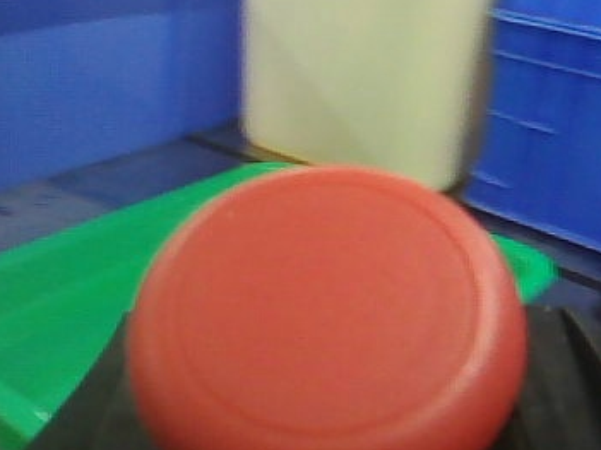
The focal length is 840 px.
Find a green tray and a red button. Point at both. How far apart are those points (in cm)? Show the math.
Green tray: pixel (12, 327), depth: about 49.1 cm
Red button: pixel (327, 348), depth: about 8.2 cm
Gap in the image plane: about 21.1 cm
Depth gap = 49.1 - 8.2 = 40.9 cm
Straight-line distance = sqrt(gap in the image plane^2 + depth gap^2) = sqrt(21.1^2 + 40.9^2) = 46.0 cm
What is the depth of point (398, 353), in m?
0.082
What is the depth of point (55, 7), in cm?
64.1
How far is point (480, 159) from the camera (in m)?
0.690
